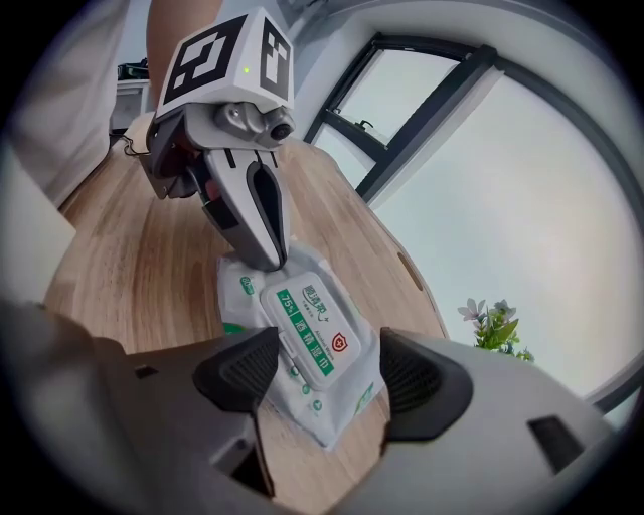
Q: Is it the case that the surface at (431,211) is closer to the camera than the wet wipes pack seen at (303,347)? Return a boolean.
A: False
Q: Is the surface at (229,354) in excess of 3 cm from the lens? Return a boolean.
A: True
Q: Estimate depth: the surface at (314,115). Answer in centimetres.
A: Roughly 101.7 cm.
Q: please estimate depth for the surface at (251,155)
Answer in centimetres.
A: 9.9 cm or so.
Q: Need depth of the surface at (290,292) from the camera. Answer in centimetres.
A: It's 13.1 cm away.
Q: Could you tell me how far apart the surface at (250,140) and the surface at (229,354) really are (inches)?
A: Somewhere around 5.3 in.
